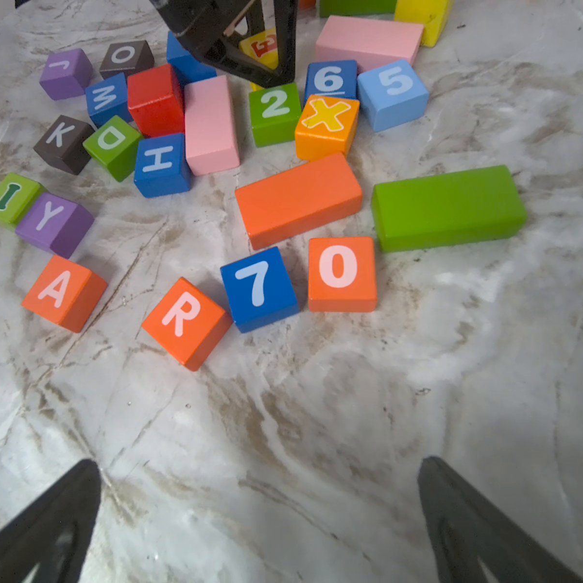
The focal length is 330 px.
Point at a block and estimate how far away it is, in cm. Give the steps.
Position in the image: (459, 207)
Edge pixels: (443, 174), (454, 244)
Size in pixels = sqrt((454 - 443)^2 + (244 - 174)^2) = 71 px
True size ≈ 3.1 cm
Depth = focal length * true size / size in pixels = 330 * 3.1 / 71 = 14.4 cm
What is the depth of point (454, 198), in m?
0.149
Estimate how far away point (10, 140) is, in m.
0.245
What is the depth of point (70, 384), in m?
0.162
